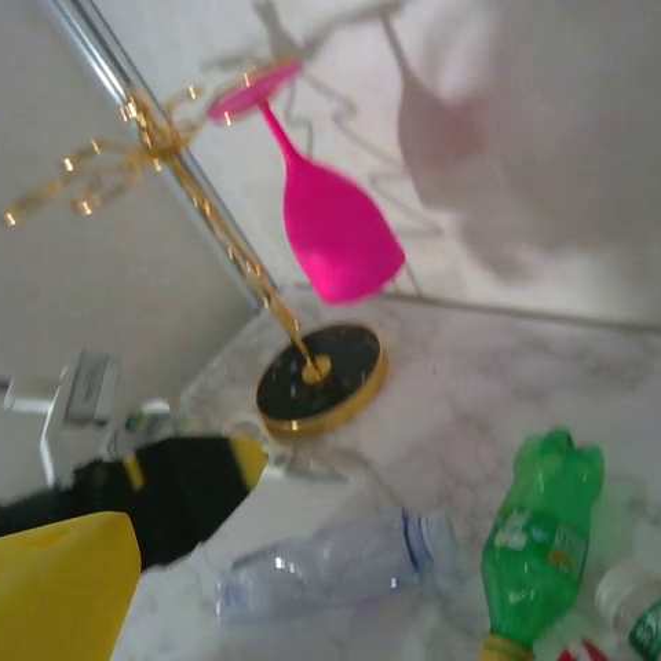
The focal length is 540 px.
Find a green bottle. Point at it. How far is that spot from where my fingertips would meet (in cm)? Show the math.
Where the fingertips would meet: pixel (403, 544), depth ≈ 9.3 cm
Green bottle: pixel (536, 544), depth ≈ 32.5 cm
Ahead = object depth - fingertip depth = 32.5 - 9.3 = 23.2 cm
Right of the fingertips ≈ 8.1 cm
Down from the fingertips ≈ 9.0 cm
Distance = √(ahead² + right² + down²) = √(23.2² + 8.1² + 9.0²) = 26.2 cm
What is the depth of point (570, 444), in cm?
36.9
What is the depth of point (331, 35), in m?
0.447
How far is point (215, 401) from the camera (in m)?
0.660
